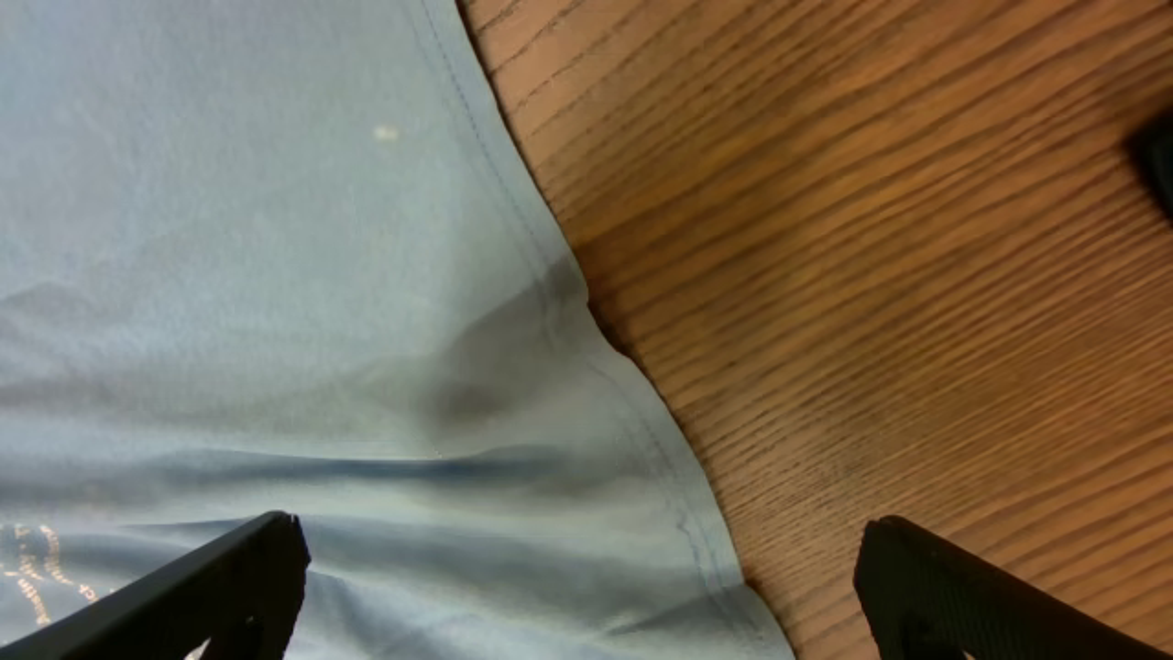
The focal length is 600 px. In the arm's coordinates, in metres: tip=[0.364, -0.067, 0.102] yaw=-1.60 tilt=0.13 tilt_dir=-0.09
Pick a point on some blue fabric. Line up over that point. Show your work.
Blue fabric: at (303, 341)
Going straight down, the gripper lands at: (580, 333)
Offset right in the image ≈ -0.096 m
Offset up in the image ≈ -0.005 m
Image right, in the arm's axes = (cos(yaw), sin(yaw)) = (cos(-1.60), sin(-1.60)) = (-0.029, -1.000)
Image up, in the arm's axes = (-sin(yaw), cos(yaw)) = (1.000, -0.029)
Move = offset right × image right + offset up × image up = -0.096 × (-0.029, -1.000) + (-0.005) × (1.000, -0.029) = (-0.002, 0.096) m
New position = tip + move = (0.364, -0.067) + (-0.002, 0.096) = (0.362, 0.029) m
Distance to move = √((-0.002)² + 0.096²) = 0.096 m
Lined up to begin with (within 0.02 m)? 0.096 ≥ 0.02, so no
